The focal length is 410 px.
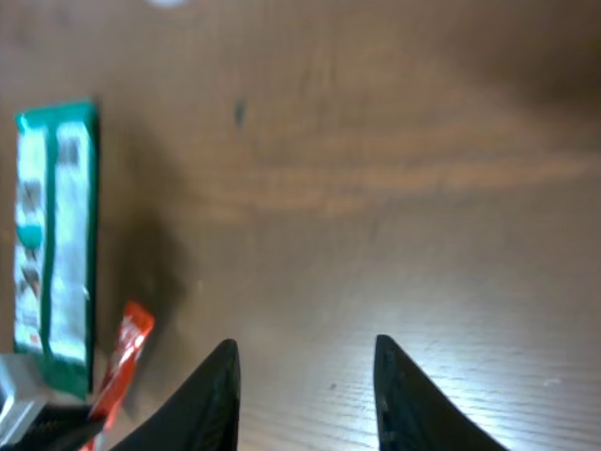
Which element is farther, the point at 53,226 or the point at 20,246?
the point at 20,246

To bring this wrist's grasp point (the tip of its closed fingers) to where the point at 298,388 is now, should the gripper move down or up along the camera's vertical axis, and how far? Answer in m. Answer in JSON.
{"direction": "down", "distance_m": 0.083}

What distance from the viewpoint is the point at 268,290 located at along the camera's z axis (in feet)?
1.00

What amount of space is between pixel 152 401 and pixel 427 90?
34.2 cm

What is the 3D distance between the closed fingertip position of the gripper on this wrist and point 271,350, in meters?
0.22

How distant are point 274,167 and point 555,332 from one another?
8.10 inches

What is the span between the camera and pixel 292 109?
0.30m

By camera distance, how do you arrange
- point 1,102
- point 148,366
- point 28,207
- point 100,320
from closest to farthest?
point 148,366, point 100,320, point 28,207, point 1,102

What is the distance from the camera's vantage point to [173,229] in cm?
35.6

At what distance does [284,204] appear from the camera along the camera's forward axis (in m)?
0.30

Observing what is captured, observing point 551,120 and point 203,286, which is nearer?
point 551,120

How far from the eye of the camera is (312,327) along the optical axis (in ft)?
0.94

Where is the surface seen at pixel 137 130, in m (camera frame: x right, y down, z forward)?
(-0.154, -0.089, 0.382)

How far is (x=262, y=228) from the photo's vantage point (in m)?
0.31

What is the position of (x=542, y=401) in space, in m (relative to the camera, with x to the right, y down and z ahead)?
(0.131, 0.095, 0.219)

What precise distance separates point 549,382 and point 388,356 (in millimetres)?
187

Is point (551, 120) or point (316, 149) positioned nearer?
point (551, 120)

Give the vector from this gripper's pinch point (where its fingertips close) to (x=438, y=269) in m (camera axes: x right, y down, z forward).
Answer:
(0.084, -0.008, 0.151)

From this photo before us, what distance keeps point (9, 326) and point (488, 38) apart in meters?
0.58

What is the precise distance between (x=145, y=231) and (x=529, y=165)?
310 millimetres

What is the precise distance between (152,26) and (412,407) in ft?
1.34

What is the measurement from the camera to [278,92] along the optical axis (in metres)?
0.31

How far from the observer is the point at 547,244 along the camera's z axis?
21.9 centimetres

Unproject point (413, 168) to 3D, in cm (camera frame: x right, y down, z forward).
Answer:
(7.1, -3.6, 25.5)

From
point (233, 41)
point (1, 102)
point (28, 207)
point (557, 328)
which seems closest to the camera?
point (557, 328)

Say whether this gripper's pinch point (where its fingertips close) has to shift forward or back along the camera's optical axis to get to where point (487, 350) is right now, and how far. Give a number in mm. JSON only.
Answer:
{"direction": "forward", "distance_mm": 137}

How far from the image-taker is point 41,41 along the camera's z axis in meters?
0.47
